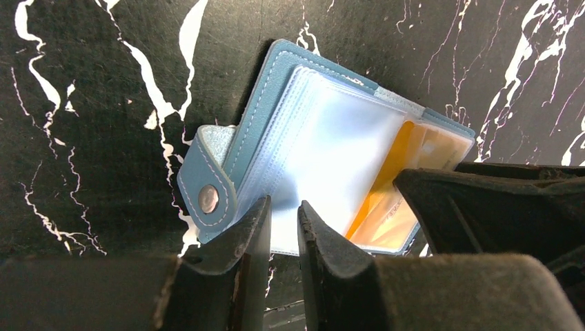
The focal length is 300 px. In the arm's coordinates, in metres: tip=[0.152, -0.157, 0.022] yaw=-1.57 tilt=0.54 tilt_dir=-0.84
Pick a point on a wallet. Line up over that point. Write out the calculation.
Wallet: at (321, 144)
Spot straight below the gripper: (278, 199)
Offset right in the picture ≈ 0.024 m
Offset up in the picture ≈ 0.026 m
Picture right, in the arm's axes = (cos(yaw), sin(yaw)) = (cos(-1.57), sin(-1.57)) = (0.001, -1.000)
Picture up, in the arm's axes = (-sin(yaw), cos(yaw)) = (1.000, 0.001)
Move = offset right · picture right + offset up · picture up = 0.024 · (0.001, -1.000) + 0.026 · (1.000, 0.001) = (0.026, -0.024) m
New position = tip + move = (0.152, -0.157) + (0.026, -0.024) = (0.178, -0.181) m
Length of the move = √(0.026² + (-0.024)²) = 0.035 m
Lined up to begin with (within 0.02 m)? 0.035 ≥ 0.02, so no
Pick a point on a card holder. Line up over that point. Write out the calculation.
Card holder: at (228, 146)
Spot straight below the gripper: (278, 199)
Offset right in the picture ≈ -0.022 m
Offset up in the picture ≈ 0.032 m
Picture right, in the arm's axes = (cos(yaw), sin(yaw)) = (cos(-1.57), sin(-1.57)) = (0.001, -1.000)
Picture up, in the arm's axes = (-sin(yaw), cos(yaw)) = (1.000, 0.001)
Move = offset right · picture right + offset up · picture up = -0.022 · (0.001, -1.000) + 0.032 · (1.000, 0.001) = (0.032, 0.022) m
New position = tip + move = (0.152, -0.157) + (0.032, 0.022) = (0.184, -0.135) m
Length of the move = √(0.032² + 0.022²) = 0.039 m
Lined up to begin with (within 0.02 m)? 0.039 ≥ 0.02, so no
